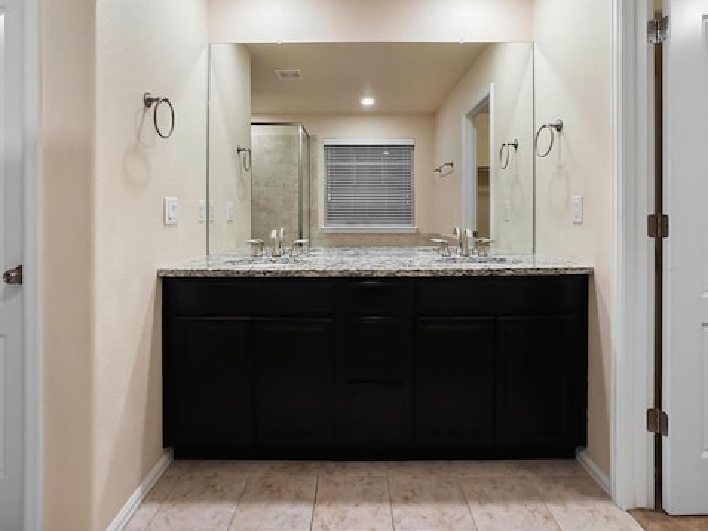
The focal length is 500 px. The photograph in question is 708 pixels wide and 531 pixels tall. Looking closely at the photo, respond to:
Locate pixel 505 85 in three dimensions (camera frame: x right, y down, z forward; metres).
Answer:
(0.86, -1.02, 2.78)

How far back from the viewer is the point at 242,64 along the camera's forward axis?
9.17ft

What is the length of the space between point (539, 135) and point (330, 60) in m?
1.24

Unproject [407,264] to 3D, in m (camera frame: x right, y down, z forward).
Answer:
(0.25, -0.01, 2.34)

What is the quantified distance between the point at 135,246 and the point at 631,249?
189cm

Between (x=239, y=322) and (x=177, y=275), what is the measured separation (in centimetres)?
34

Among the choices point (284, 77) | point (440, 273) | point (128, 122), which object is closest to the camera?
point (128, 122)

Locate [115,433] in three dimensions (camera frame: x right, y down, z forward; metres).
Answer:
(-0.84, 0.59, 1.79)

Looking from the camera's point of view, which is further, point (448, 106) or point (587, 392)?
point (448, 106)

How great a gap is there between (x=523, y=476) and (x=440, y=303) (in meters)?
0.82

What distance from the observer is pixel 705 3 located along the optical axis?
1.76 m

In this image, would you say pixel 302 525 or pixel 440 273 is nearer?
pixel 302 525

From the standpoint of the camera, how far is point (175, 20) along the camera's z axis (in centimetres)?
227

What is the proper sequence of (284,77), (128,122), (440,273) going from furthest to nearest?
(284,77), (440,273), (128,122)

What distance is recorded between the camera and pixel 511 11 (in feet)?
9.00

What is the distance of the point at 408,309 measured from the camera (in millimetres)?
2219

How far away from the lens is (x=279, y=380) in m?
2.24

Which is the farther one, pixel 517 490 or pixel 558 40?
pixel 558 40

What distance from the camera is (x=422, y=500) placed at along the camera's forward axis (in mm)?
1987

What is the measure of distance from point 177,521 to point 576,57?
2.55m

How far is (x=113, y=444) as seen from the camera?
178 centimetres

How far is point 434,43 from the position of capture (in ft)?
9.02

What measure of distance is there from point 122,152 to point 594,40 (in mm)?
1935
